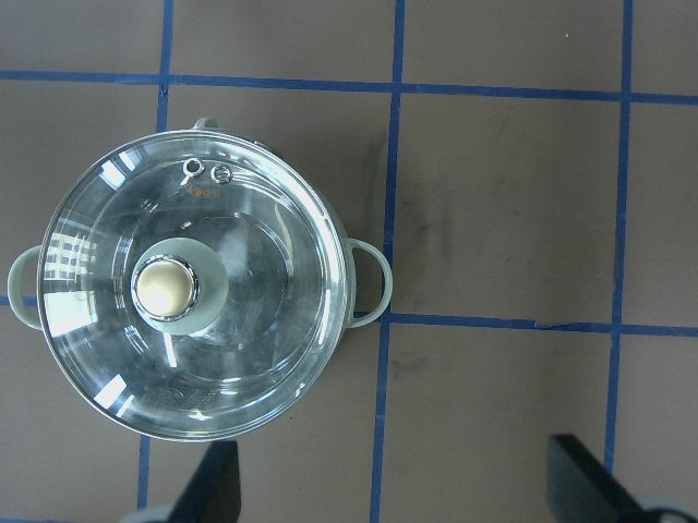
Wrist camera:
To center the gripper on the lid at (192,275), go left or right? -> left
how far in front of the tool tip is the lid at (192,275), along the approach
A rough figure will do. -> approximately 7 in
